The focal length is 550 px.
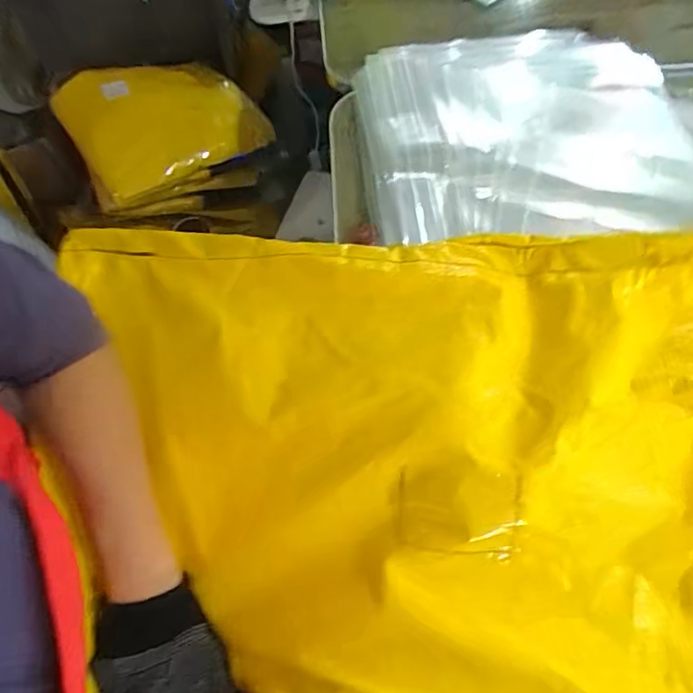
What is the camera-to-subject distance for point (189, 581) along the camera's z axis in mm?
443

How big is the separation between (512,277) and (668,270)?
123 mm

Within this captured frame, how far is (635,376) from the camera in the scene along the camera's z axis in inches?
16.57

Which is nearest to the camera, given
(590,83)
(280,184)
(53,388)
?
(53,388)

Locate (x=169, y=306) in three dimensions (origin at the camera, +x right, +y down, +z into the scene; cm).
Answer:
(-16.1, -3.6, 49.7)

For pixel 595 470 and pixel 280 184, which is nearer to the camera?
pixel 595 470

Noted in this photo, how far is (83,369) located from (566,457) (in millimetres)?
367

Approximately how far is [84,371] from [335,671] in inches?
11.40

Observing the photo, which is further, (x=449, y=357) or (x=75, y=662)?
(x=449, y=357)

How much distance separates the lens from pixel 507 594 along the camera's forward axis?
15.21 inches

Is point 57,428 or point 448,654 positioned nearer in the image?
point 448,654

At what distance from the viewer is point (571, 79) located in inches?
27.05

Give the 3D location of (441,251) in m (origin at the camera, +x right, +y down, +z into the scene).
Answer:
(0.085, -0.085, 0.498)

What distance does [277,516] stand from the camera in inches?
17.51

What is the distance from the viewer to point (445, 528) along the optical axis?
1.304ft

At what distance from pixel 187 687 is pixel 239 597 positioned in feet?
0.23

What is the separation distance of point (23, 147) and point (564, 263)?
0.92 meters

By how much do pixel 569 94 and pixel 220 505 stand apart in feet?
2.02

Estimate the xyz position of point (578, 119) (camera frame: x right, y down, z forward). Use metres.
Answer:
(0.273, -0.268, 0.657)

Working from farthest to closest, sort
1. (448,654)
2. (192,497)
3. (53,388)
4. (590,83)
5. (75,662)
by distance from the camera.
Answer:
1. (590,83)
2. (192,497)
3. (53,388)
4. (448,654)
5. (75,662)

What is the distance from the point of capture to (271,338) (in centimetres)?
47.8

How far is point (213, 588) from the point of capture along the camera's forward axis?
0.45 meters

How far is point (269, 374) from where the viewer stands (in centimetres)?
46.6
